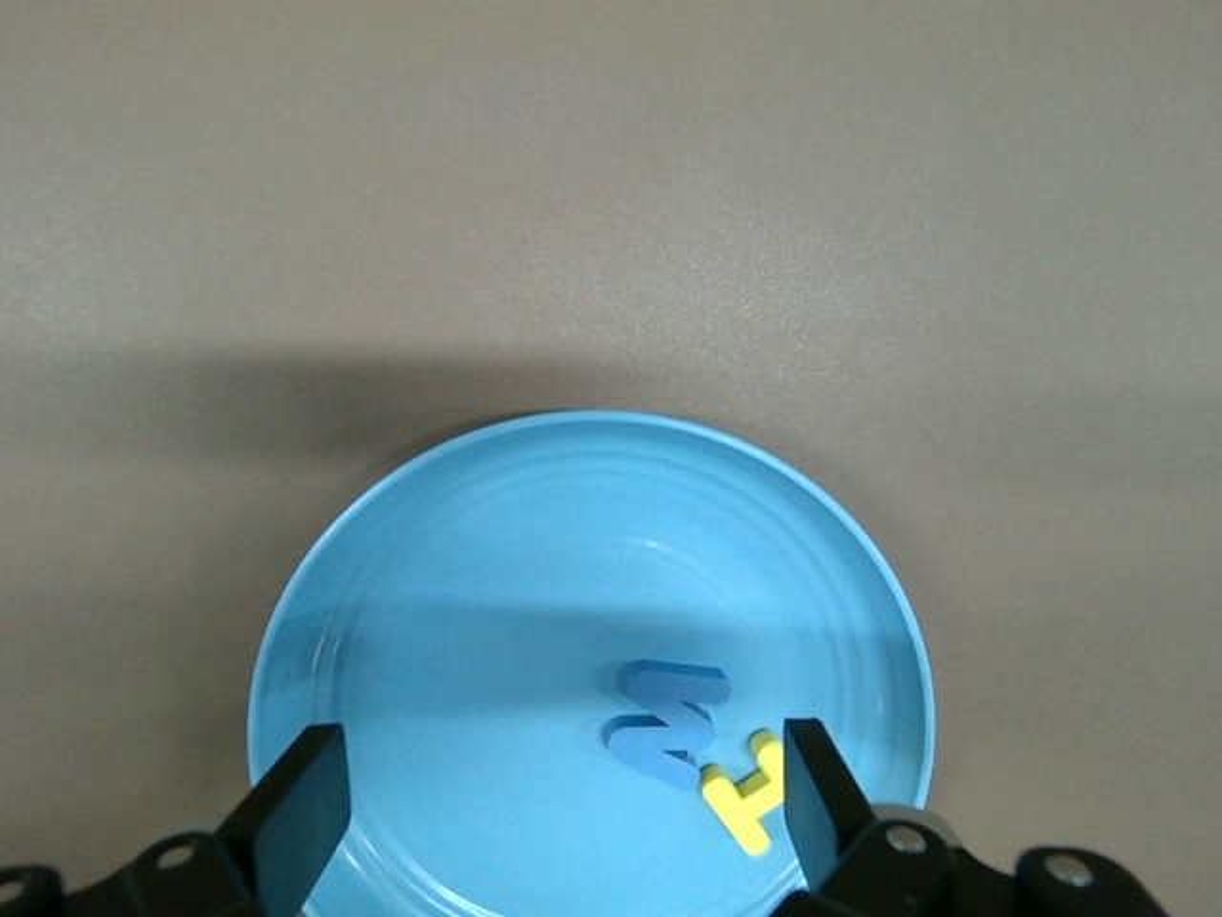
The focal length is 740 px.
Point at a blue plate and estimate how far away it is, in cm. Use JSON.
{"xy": [461, 621], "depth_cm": 22.1}
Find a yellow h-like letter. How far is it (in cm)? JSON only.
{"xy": [739, 803], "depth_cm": 23.0}
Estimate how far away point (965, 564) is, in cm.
23.5
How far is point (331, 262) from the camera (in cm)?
21.4
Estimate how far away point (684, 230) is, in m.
0.218
